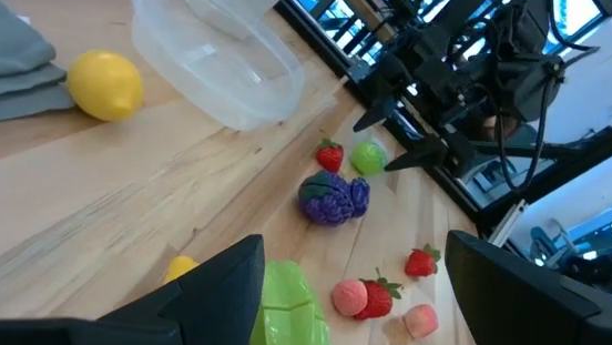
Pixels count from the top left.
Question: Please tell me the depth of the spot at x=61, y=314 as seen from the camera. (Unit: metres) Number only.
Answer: 0.168

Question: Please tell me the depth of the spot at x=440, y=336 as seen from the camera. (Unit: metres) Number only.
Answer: 0.376

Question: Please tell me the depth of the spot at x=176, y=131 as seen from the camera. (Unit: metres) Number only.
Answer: 0.298

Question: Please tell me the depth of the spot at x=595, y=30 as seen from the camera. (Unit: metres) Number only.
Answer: 3.901

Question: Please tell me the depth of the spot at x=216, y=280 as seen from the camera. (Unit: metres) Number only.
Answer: 0.074

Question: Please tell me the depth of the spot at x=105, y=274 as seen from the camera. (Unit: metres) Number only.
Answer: 0.193

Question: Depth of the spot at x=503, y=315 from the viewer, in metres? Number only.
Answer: 0.074

